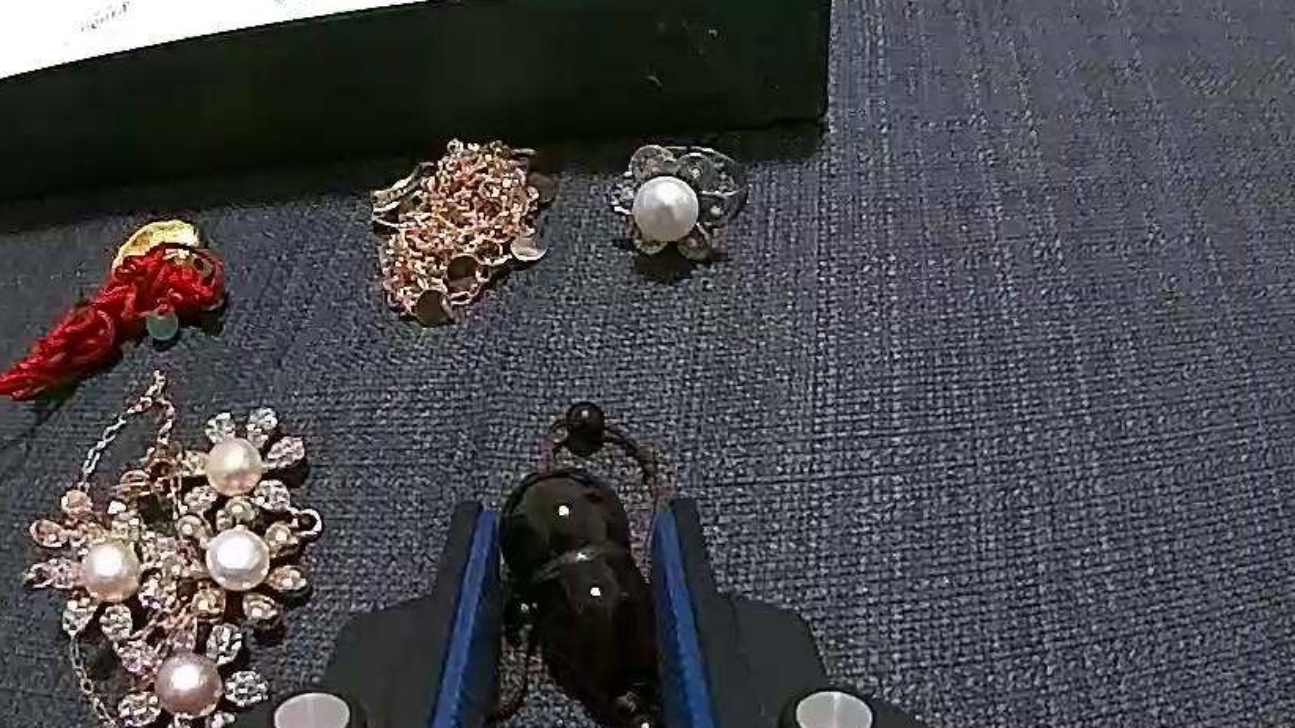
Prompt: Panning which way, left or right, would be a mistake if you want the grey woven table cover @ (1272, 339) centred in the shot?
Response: left

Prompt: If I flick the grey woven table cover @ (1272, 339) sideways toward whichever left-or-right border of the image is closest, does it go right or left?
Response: right

